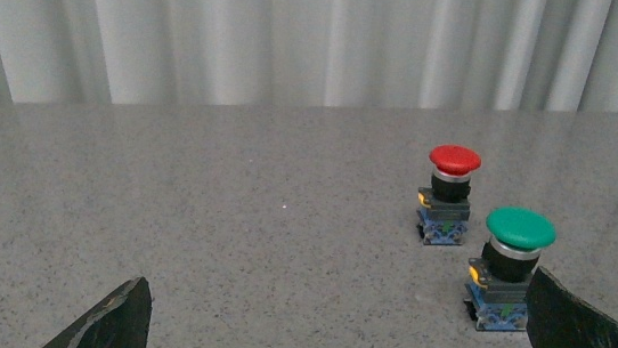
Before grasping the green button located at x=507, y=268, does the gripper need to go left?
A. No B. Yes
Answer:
A
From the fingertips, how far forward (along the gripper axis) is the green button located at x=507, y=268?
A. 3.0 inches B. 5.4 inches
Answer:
B
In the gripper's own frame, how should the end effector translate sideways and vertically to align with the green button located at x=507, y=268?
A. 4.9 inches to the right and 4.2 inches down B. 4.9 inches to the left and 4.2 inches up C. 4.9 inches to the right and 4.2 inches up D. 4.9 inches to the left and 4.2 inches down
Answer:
A
